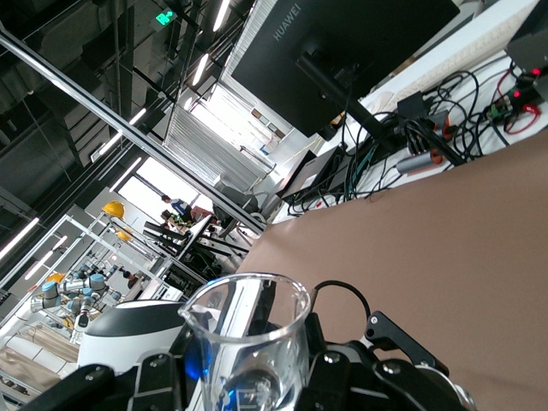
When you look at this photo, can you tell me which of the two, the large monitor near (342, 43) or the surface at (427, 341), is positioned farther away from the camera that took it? The large monitor near (342, 43)
